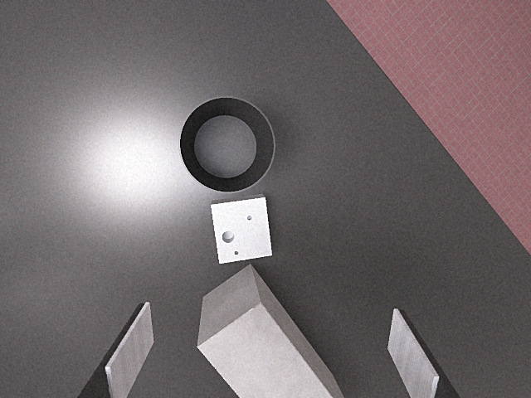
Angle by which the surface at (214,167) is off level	0°
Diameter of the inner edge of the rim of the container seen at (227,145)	69 mm
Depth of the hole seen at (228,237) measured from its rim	15 mm
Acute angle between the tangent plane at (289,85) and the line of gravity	90°
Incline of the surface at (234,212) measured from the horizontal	0°
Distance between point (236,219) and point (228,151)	70 mm
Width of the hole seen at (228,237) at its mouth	12 mm
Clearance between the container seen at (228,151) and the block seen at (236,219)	20 mm
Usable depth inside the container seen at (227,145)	89 mm
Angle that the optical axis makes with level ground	78°
